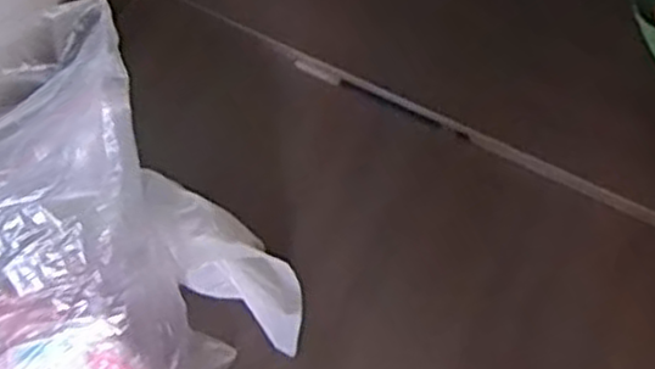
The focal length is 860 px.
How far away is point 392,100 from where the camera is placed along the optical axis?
60.9 cm

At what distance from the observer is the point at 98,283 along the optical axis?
1.309 feet

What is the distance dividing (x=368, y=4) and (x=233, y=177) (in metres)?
0.173

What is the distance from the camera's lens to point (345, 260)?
0.561 m

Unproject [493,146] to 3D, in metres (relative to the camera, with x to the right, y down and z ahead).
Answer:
(0.111, -0.025, 0.602)

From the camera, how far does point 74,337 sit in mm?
417

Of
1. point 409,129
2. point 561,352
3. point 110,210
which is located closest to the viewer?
point 110,210

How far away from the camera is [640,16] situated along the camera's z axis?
639 mm

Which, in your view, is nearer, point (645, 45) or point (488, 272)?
point (488, 272)

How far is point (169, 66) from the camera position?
0.588 meters

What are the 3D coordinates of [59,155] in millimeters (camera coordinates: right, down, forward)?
(-115, -13, 357)

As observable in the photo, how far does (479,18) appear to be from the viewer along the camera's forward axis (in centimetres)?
64.7

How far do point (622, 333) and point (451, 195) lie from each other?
0.134 meters

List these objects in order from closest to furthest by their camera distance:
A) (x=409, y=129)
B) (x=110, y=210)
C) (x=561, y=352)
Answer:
1. (x=110, y=210)
2. (x=561, y=352)
3. (x=409, y=129)

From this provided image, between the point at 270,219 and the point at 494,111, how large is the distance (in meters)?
0.175

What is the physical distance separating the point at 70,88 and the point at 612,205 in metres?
0.371

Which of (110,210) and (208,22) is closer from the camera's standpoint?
(110,210)

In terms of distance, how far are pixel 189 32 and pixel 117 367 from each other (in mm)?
259

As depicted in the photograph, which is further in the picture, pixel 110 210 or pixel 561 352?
pixel 561 352

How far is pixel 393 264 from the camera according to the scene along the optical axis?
56.2 cm

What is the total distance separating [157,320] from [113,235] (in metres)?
0.066

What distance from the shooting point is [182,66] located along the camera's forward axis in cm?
59.0

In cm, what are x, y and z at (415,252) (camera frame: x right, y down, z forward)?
(5.6, 4.4, 56.6)
